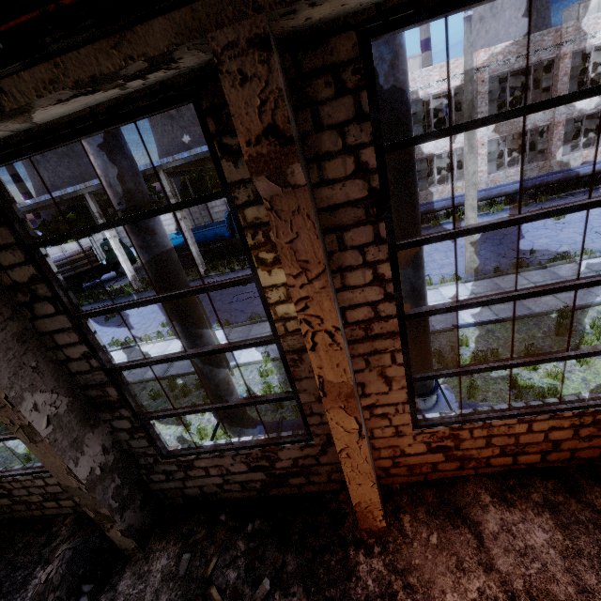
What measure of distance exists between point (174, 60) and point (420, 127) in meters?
53.1

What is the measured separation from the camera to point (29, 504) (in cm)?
654

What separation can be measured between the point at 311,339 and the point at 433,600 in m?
3.98

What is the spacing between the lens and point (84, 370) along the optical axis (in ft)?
15.4

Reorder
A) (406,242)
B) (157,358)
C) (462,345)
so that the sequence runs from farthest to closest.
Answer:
(462,345) > (157,358) > (406,242)

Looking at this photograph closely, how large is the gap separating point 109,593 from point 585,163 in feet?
96.9

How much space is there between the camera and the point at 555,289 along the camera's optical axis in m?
3.64

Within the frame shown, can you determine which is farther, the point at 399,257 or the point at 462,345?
the point at 462,345

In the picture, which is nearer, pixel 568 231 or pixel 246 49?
pixel 246 49

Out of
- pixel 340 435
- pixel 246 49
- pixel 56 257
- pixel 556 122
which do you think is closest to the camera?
pixel 246 49

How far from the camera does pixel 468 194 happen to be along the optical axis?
11.2 m

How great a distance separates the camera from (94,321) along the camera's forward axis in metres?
19.9

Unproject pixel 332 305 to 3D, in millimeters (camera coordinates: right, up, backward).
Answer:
(325, -52, -3014)

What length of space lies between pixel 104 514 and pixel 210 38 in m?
6.65

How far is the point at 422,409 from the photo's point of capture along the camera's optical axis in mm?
5883

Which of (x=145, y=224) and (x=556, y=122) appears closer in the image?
(x=145, y=224)

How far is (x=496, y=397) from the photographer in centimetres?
704

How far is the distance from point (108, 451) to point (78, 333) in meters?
2.26

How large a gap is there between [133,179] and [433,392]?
20.5ft

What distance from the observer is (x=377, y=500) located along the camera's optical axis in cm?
434

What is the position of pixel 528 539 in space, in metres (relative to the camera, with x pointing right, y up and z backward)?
(3.18, -3.34, -4.20)

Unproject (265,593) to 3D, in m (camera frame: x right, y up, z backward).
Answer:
(-0.52, -4.35, -4.47)

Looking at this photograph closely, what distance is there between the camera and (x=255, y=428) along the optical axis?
669 centimetres
